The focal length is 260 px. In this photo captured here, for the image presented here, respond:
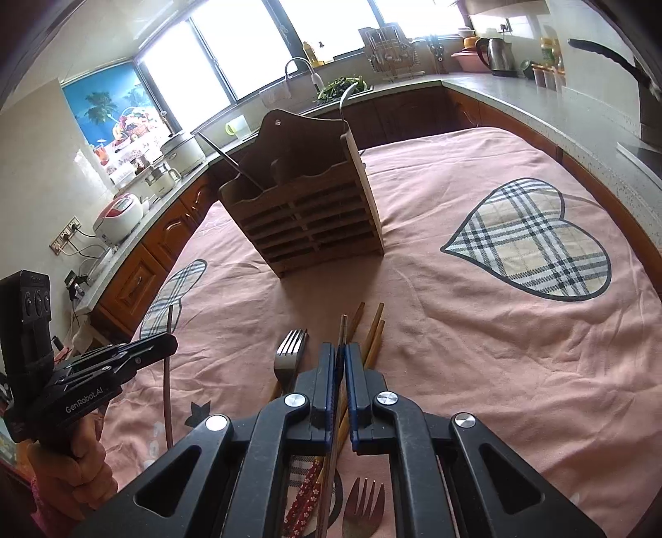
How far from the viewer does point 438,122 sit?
101.6cm

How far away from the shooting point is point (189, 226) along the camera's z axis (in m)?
1.210

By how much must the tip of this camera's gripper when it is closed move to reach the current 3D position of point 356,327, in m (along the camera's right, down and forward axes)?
(0.018, 0.004, 0.102)

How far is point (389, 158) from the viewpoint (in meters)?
0.451

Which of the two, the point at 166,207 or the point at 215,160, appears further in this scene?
the point at 215,160

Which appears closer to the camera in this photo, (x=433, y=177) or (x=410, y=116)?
(x=433, y=177)

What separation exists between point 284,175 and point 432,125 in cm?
119.0

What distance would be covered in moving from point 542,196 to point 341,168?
0.259 metres

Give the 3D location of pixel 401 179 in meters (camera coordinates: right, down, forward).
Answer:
(0.106, -0.169, 0.379)

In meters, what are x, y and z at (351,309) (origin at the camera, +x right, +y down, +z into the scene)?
(0.015, 0.025, 0.249)

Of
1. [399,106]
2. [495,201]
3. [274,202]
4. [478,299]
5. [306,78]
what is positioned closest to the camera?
[478,299]

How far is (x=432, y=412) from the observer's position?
0.155 metres

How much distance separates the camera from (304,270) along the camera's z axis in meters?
0.315

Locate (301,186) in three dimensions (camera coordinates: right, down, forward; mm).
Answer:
(-34, -93, 230)

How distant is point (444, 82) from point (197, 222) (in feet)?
4.803

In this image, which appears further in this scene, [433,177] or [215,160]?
[215,160]

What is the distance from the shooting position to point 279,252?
0.296 metres

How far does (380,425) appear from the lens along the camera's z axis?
7.1 centimetres

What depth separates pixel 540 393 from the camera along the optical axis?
0.403ft

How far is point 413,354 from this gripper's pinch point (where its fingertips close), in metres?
0.091

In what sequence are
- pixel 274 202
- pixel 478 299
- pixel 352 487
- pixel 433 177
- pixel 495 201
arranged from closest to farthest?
pixel 352 487, pixel 478 299, pixel 274 202, pixel 495 201, pixel 433 177

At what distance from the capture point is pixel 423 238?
277mm

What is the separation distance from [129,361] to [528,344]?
0.982 ft

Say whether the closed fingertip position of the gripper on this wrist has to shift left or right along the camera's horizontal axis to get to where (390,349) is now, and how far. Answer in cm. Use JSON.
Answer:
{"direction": "right", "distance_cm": 4.4}

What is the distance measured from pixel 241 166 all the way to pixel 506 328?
325 mm

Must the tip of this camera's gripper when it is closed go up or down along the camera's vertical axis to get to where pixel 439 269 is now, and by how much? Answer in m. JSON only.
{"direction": "up", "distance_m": 0.051}

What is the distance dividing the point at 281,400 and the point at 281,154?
262mm
